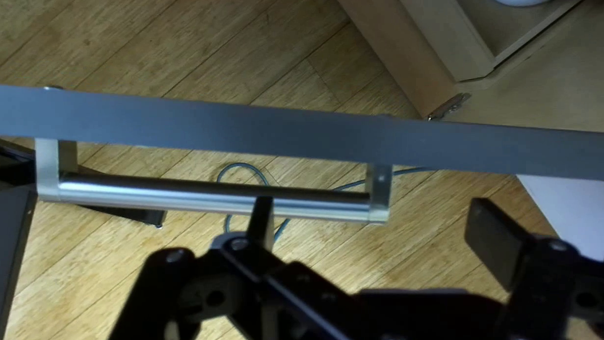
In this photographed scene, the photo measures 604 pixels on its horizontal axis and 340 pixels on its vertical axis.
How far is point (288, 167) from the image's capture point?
34.55 inches

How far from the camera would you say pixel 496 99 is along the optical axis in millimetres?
573

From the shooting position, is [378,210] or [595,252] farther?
[595,252]

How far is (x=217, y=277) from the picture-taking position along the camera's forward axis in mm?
112

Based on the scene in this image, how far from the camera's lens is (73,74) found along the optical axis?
0.83 metres

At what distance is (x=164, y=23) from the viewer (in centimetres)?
81.1

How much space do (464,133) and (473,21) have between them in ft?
2.08

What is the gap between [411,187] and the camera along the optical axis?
89.6 centimetres

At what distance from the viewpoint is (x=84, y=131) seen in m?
0.14

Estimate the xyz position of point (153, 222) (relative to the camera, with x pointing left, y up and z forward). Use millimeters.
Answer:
(330, -116, 801)

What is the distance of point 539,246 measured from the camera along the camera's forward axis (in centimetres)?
11.5

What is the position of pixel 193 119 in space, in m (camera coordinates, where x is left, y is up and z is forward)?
(0.042, 0.020, 0.140)

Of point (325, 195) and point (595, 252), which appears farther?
point (595, 252)

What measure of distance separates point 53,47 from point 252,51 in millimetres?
452

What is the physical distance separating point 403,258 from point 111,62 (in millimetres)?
852

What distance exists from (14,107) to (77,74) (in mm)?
827

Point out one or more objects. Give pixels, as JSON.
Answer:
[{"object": "cable", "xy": [242, 164]}]

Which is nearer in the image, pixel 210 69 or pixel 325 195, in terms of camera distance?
pixel 325 195
